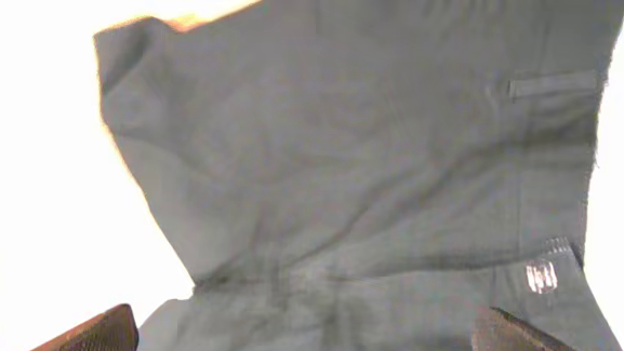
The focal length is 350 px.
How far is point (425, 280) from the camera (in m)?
0.252
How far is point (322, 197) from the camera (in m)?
0.286
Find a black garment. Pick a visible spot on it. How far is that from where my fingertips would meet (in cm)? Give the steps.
Where the fingertips would meet: at (311, 321), depth ~ 9.5 cm
Black garment: at (355, 136), depth ~ 27.5 cm
Forward = object depth - fingertip depth = 27.5 - 9.5 = 18.0 cm
Right of the fingertips ~ 3.4 cm
Down from the fingertips ~ -7.9 cm
Total distance = sqrt(forward**2 + right**2 + down**2) = sqrt(18.0**2 + 3.4**2 + (-7.9)**2) = 19.9 cm
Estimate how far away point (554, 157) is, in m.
0.221
